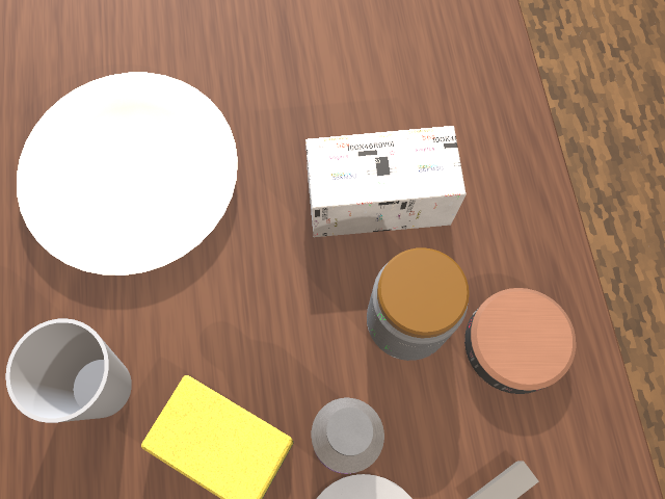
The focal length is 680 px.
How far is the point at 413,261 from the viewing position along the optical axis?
508 mm

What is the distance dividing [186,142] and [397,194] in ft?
0.725

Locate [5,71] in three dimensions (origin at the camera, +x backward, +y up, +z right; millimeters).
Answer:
(-676, 183, -335)

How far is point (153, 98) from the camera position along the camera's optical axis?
2.135ft

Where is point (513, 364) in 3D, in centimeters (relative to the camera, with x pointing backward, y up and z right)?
(-55.3, -9.3, 14.6)

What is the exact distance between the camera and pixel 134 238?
0.614 m

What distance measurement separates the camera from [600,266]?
1477 mm

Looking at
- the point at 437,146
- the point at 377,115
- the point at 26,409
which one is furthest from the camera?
the point at 377,115

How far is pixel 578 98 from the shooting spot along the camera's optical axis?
5.272 feet

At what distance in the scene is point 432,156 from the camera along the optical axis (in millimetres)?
570

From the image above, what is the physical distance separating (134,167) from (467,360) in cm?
35.5

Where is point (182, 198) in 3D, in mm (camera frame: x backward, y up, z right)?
(-629, 48, -141)

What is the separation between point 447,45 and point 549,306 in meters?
0.287

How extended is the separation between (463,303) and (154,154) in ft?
1.086

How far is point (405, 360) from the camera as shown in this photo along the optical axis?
582 millimetres

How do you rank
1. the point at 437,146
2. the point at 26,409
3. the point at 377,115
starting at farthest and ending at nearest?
the point at 377,115
the point at 437,146
the point at 26,409

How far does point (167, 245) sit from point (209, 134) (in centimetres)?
11.6

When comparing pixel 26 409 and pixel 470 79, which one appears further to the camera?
pixel 470 79

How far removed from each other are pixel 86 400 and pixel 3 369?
0.083m

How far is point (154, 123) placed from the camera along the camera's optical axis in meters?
0.653

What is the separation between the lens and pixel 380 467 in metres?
0.560
